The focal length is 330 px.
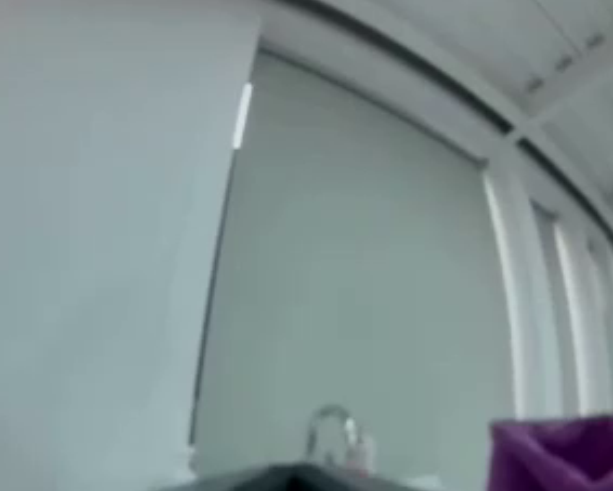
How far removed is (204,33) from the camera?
3.674ft

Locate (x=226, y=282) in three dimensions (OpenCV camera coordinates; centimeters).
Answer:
(-23.2, 10.4, 92.2)

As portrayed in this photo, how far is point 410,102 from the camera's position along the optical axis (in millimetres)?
1716

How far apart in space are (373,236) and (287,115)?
60.7 cm

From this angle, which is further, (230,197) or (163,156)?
(230,197)

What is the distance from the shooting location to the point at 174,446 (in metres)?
0.570

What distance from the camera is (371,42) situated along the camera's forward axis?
157.5cm

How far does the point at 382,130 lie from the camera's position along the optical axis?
1606 millimetres

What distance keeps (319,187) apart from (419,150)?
2.532ft

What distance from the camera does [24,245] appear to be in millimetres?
593

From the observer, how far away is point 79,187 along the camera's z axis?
2.314 feet

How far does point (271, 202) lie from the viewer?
43.89 inches

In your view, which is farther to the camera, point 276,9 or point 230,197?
point 276,9

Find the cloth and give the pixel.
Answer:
(568, 463)

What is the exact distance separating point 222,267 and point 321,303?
34.2 centimetres

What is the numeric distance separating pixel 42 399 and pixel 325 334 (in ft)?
2.588

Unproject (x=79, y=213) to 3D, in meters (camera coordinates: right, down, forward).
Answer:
(-0.533, -0.094, 0.681)
